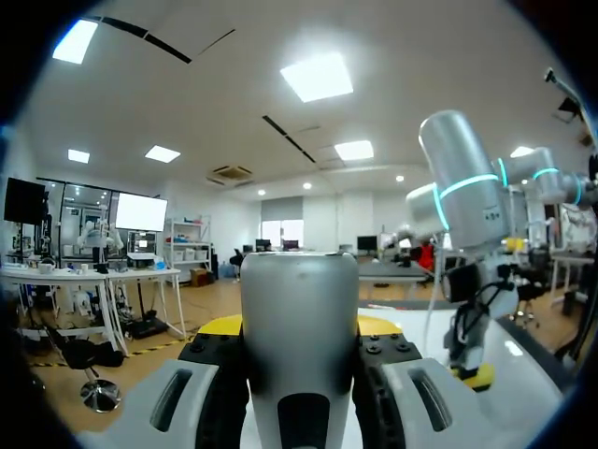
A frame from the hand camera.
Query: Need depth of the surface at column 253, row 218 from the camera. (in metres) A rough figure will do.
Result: 6.1 meters
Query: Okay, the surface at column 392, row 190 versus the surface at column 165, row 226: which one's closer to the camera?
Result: the surface at column 165, row 226
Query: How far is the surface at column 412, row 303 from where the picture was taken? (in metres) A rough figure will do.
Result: 0.7 meters
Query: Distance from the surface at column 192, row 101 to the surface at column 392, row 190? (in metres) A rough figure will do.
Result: 4.7 meters
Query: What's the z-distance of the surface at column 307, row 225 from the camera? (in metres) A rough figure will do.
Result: 5.4 meters
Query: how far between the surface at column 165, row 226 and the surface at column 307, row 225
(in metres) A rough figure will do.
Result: 3.7 meters
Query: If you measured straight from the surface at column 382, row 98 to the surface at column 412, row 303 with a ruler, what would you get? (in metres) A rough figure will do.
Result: 2.2 meters
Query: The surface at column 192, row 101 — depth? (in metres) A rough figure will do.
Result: 1.7 meters
